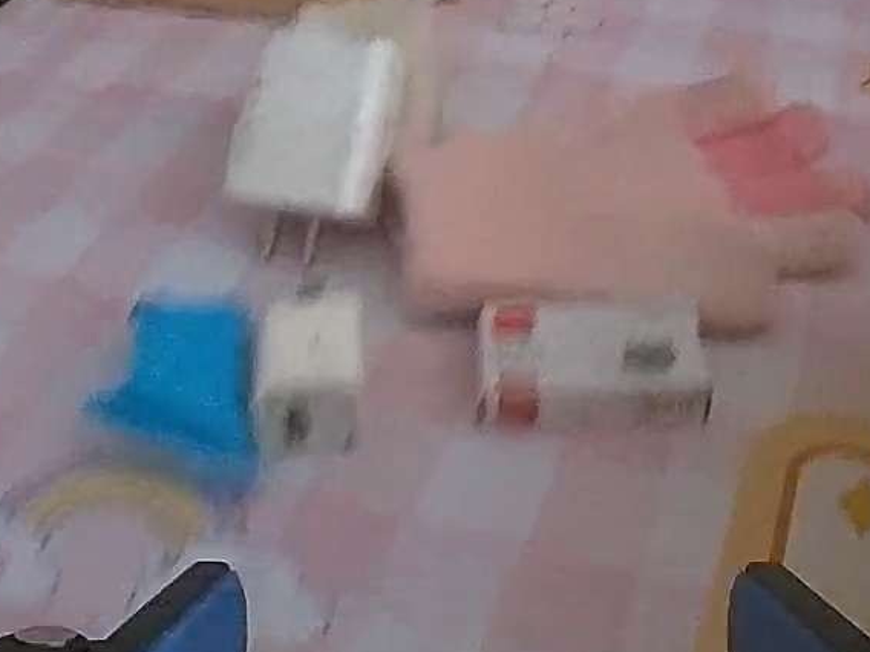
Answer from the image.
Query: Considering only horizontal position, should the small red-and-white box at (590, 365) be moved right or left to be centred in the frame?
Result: left
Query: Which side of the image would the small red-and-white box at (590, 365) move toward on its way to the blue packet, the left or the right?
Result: left
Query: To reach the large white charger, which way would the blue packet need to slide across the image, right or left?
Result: right
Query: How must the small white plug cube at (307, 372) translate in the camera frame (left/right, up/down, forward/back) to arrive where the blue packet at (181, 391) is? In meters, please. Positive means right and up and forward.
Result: (-0.030, -0.005, +0.003)
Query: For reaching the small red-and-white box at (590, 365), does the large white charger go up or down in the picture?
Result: down
